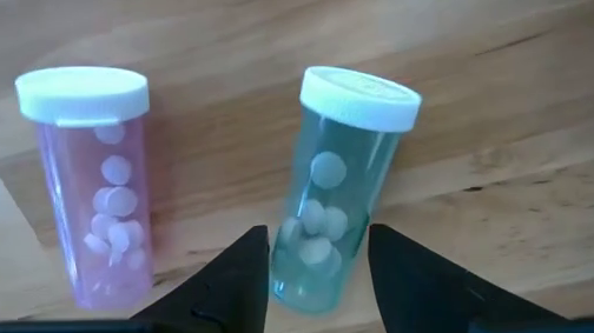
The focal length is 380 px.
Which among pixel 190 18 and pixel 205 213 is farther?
pixel 205 213

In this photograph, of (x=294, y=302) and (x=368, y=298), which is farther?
(x=368, y=298)

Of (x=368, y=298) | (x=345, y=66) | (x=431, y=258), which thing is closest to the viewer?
(x=431, y=258)

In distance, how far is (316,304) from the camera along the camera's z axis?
10.7 cm

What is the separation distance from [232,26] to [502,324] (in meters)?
0.086

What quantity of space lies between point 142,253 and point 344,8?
86 mm

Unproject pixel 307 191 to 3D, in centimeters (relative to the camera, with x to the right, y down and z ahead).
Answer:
(0.3, 0.6, 9.6)

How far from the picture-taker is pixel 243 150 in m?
0.110

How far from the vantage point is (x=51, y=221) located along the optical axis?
0.118m

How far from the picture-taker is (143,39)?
0.098 metres

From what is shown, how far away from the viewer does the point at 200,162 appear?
112 mm

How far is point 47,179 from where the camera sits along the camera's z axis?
9.0cm

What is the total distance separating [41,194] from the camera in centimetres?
11.4

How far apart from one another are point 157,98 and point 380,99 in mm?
60

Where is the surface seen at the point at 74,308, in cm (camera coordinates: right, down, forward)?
(-7.9, 5.1, 13.2)

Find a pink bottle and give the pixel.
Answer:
[98,186]

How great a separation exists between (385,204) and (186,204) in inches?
2.42

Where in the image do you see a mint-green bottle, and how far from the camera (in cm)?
[335, 192], 9.4 cm

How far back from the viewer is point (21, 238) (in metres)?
0.120
